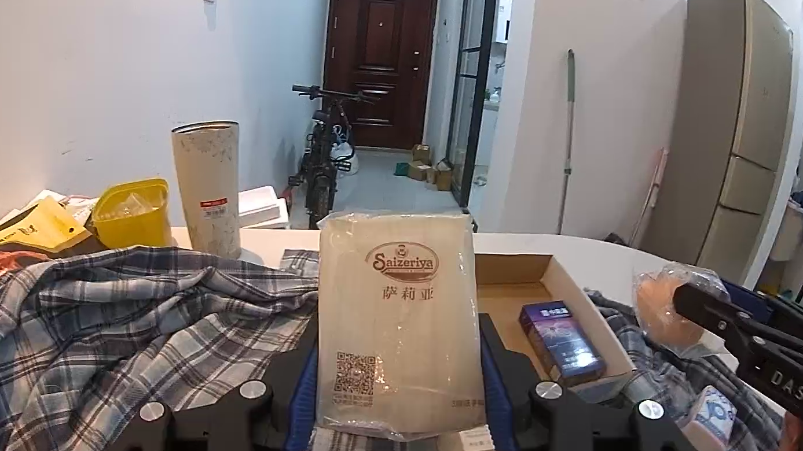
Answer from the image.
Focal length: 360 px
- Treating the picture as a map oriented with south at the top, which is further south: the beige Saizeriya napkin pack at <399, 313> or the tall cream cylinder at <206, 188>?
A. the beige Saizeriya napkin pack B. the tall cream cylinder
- B. the tall cream cylinder
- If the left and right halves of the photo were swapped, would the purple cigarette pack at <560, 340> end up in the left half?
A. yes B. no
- A. yes
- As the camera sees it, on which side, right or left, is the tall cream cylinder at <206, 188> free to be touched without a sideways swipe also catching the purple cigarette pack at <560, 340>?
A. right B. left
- B. left
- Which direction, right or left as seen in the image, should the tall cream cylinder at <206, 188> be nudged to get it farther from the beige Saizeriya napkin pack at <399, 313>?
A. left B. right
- A. left
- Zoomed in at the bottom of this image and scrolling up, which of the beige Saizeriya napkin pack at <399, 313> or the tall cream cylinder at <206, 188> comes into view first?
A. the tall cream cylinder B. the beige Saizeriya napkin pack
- B. the beige Saizeriya napkin pack
